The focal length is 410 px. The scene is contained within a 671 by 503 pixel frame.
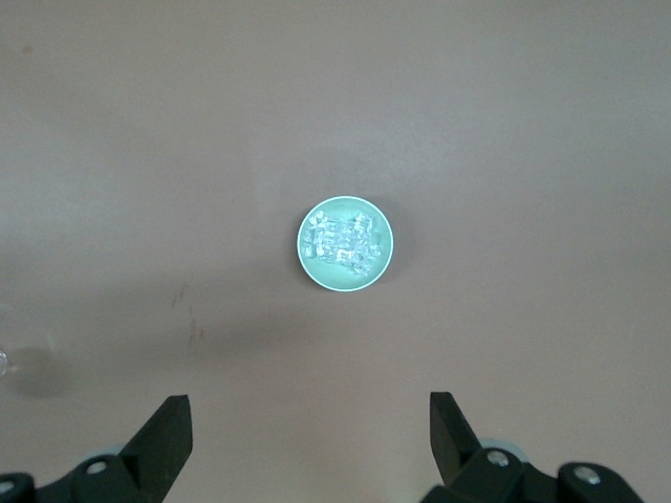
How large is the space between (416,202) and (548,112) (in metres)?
0.24

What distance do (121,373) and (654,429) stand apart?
2.901ft

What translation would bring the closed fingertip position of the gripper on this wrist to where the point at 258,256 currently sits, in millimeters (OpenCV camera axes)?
(-110, -55, 455)

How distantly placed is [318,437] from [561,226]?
0.51 meters

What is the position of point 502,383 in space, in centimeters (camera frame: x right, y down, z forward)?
(26.9, 21.2, 66.0)

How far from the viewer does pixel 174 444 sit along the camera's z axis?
0.13 m

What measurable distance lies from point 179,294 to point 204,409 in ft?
0.62

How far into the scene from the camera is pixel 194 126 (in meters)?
0.59

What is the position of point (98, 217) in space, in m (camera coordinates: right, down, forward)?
(-0.359, -0.054, 0.603)

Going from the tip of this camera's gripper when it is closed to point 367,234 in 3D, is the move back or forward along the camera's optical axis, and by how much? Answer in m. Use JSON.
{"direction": "forward", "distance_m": 0.436}

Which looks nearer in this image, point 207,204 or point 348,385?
point 207,204

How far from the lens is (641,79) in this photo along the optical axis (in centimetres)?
60.6

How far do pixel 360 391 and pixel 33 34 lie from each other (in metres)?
0.71

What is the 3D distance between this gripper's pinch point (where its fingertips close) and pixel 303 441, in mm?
556

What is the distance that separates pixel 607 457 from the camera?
0.68 metres

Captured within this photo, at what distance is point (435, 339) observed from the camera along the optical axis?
64.6cm

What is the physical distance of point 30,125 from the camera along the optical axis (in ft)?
1.91

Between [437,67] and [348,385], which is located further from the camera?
[348,385]

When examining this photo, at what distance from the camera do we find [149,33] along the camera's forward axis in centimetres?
57.4

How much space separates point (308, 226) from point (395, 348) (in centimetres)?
24.0

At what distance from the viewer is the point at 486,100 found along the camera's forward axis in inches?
23.74

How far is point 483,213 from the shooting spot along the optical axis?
624 mm

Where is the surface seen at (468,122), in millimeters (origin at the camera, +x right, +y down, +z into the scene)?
(195, -197, 606)

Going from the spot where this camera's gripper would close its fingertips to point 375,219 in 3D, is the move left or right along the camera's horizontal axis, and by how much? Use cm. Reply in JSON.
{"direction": "right", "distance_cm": 6.6}
